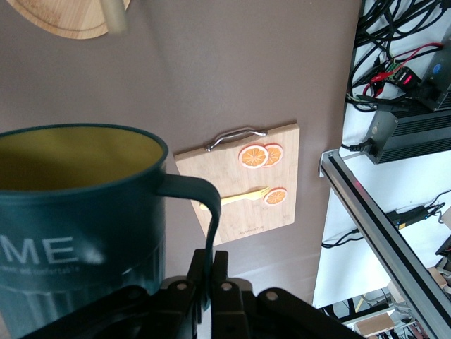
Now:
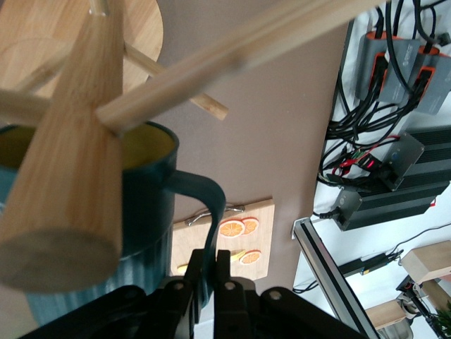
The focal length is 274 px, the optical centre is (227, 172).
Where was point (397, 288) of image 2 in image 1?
[437, 252]
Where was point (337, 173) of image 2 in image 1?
[368, 94]
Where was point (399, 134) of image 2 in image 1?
[443, 41]
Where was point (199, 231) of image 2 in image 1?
[219, 158]
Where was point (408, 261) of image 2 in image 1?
[449, 218]
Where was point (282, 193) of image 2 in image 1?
[307, 116]
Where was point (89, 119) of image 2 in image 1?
out of view
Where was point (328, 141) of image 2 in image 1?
[358, 49]
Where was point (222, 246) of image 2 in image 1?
[245, 180]
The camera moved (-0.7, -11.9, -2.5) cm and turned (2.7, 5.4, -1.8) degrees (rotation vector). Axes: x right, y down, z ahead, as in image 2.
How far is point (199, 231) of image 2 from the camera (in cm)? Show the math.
In image 1: (219, 158)
Lens distortion: small
Corrected for the turn = (219, 158) rotated by (-2.7, -5.4, 1.8) degrees = (193, 170)
Parallax in y = 170 − 231 = -61 px
Pixels from centre = 170 − 172 = -2 px
Depth = (focal length × move down − pixels from centre × move ahead) / parallax = (274 × (-11.9) − (-2) × (-2.5)) / (-61) = (-3260.6 − 5) / (-61) = -3265.6 / (-61) = 53.5 cm
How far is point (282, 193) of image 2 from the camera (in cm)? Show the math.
In image 1: (307, 116)
Lens distortion: small
Corrected for the turn = (307, 116) rotated by (-2.7, -5.4, 1.8) degrees = (281, 133)
Parallax in y = 133 − 193 = -60 px
Pixels from centre = 133 − 172 = -39 px
Depth = (focal length × move down − pixels from centre × move ahead) / parallax = (274 × (-11.9) − (-39) × (-2.5)) / (-60) = (-3260.6 − 97.5) / (-60) = -3358.1 / (-60) = 56.0 cm
